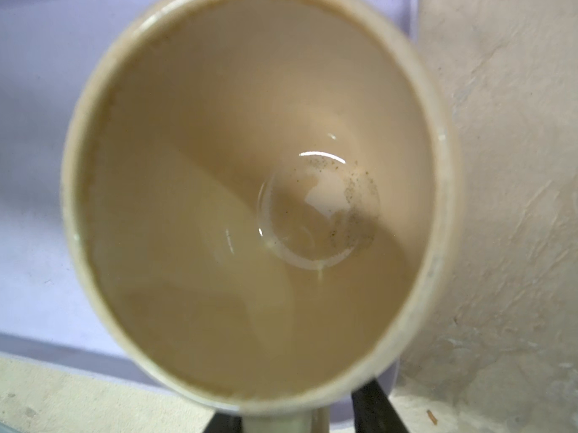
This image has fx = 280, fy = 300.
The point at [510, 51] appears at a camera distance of 5 inches.
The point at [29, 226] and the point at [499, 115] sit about 11 inches from each other.
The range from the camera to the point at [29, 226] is 8 inches.
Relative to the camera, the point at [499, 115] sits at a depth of 5 inches.
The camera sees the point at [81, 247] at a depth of 3 inches.
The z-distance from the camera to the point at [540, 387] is 5 inches.
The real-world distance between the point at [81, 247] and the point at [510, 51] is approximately 7 inches.
